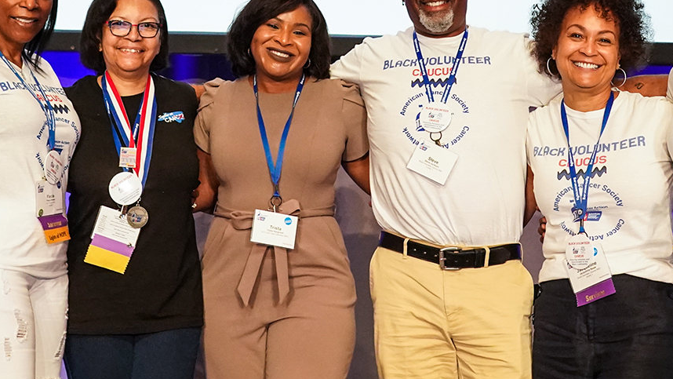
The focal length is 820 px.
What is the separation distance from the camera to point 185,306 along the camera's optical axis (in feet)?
8.45

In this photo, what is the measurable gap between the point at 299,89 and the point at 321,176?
0.32 meters

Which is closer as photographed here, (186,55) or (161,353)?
(161,353)

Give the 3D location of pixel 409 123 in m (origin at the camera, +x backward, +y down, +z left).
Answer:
(-2.75, -0.22, -0.24)

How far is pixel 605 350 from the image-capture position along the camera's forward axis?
8.11 ft

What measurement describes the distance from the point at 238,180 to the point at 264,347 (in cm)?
55

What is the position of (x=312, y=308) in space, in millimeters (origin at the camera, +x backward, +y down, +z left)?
(-2618, 378, 76)

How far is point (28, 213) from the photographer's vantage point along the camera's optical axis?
2.31 meters

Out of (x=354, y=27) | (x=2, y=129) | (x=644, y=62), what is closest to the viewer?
(x=2, y=129)

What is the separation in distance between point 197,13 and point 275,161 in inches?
47.9

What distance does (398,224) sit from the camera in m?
2.76

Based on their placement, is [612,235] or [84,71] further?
[84,71]

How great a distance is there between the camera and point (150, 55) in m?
2.69

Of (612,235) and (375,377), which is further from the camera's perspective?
(375,377)

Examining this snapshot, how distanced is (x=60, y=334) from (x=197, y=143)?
0.77 metres

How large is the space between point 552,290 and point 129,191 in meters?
1.35

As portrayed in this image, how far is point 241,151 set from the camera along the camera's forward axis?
2688mm

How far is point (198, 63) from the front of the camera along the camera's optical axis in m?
3.92

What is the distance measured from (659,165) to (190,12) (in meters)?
2.05

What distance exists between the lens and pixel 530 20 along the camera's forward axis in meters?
2.95

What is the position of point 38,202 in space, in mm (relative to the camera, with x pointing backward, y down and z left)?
(-2336, 37, 859)

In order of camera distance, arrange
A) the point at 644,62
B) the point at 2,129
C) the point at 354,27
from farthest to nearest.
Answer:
1. the point at 354,27
2. the point at 644,62
3. the point at 2,129

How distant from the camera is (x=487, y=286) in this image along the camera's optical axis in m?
2.66
